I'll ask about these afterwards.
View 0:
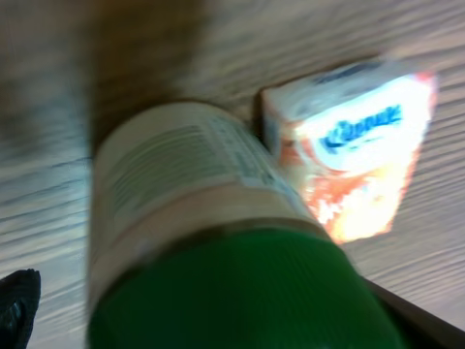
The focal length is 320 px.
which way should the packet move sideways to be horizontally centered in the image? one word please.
left
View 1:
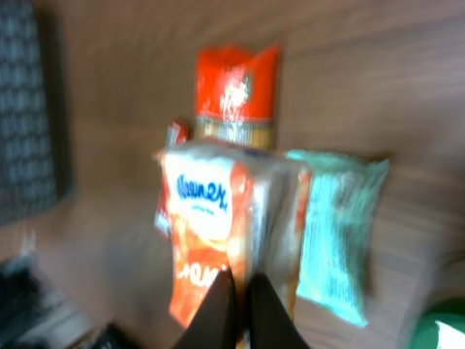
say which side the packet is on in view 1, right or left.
right
